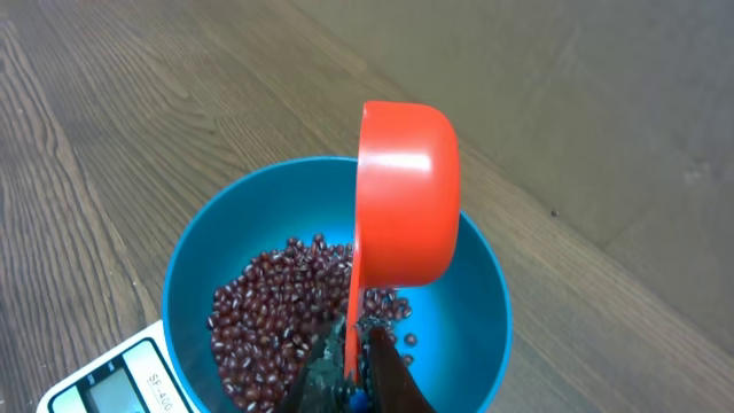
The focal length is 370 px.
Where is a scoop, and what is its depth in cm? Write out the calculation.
Pixel: (408, 171)
Endpoints: (354, 239), (454, 246)
Span in pixels = √((454 - 354)² + (246 - 239)²) = 100 px
Real span ≈ 2.9 cm
Distance from the camera = focal length · real span / span in pixels = 370 · 2.9 / 100 = 10.7 cm
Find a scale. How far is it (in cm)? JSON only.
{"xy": [126, 383], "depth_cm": 20.8}
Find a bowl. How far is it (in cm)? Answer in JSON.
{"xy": [291, 200], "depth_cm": 24.3}
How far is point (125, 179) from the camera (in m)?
0.32
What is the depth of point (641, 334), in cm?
32.1
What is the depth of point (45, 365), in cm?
22.2
